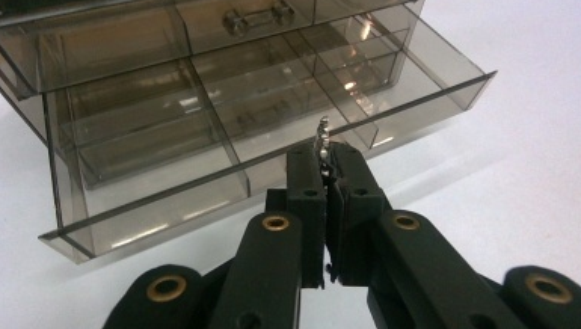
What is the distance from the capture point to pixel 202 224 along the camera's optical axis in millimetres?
190

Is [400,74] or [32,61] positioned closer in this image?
[32,61]

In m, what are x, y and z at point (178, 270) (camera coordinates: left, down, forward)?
(0.021, 0.020, 0.062)

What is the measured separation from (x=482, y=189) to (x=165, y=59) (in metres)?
0.202

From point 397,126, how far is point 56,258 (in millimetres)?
198

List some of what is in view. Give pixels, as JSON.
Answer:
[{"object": "smoky clear drawer box", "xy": [198, 70]}, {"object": "small clear handle", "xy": [258, 12]}]

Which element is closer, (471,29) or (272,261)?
(272,261)

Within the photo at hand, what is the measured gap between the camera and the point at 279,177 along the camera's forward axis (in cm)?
16.0

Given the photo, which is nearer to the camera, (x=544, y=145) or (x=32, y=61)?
(x=32, y=61)

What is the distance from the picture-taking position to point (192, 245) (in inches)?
7.17

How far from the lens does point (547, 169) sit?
0.220 meters

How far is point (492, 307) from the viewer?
0.166 ft

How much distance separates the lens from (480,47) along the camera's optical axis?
1.004 ft

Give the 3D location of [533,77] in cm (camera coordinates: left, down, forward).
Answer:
(-21.0, -7.5, 28.0)

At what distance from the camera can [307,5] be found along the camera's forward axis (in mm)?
175

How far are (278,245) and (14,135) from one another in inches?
9.96

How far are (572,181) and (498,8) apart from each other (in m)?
0.231

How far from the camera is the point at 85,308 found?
161 mm
